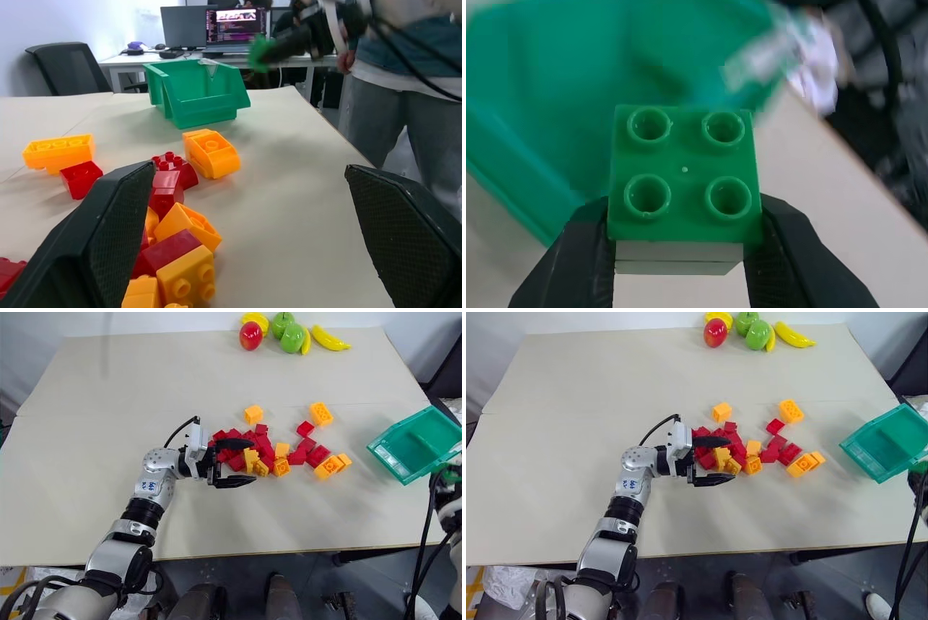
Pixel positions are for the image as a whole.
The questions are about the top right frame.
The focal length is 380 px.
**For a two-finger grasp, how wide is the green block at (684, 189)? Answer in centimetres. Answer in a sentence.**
The green block at (684, 189) is roughly 3.2 cm across.

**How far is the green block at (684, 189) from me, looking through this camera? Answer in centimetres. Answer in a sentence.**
Looking through the camera, the green block at (684, 189) is about 8.3 cm away.

